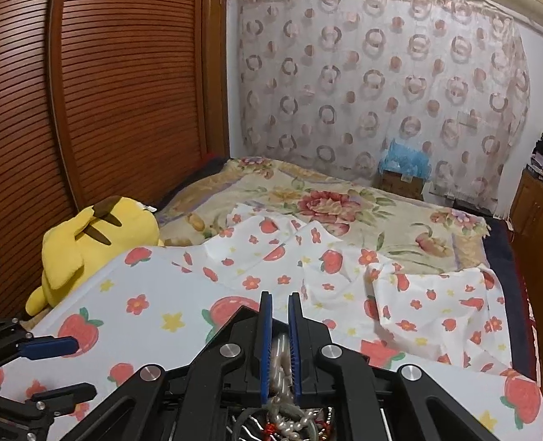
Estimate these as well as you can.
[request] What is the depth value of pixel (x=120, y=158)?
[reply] 828 mm
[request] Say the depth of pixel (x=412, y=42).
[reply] 1257 mm
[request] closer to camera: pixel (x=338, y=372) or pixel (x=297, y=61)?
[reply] pixel (x=338, y=372)
